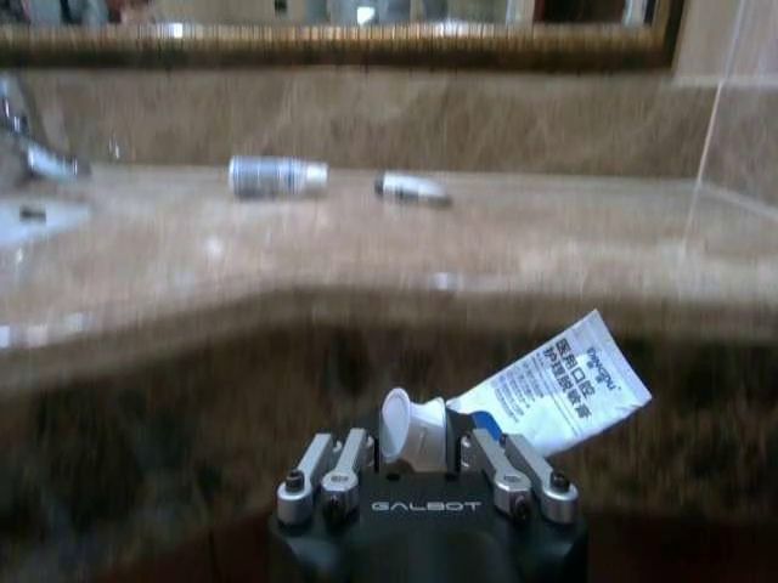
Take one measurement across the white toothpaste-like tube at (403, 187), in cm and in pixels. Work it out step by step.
Physical span ≈ 10.1 cm
Edge pixels: (375, 185), (445, 191)
Span in pixels = √((445 − 375)² + (191 − 185)²) = 70 px
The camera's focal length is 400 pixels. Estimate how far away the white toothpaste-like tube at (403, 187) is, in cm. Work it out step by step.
Distance = focal length × physical span / span in pixels = 400 × 10.1 / 70 = 57.7 cm
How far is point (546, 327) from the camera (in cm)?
29.9
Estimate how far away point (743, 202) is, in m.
0.56
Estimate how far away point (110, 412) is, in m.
0.33
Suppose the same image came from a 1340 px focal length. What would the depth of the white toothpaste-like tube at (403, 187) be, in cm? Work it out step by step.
Distance = focal length × physical span / span in pixels = 1340 × 10.1 / 70 = 193.3 cm
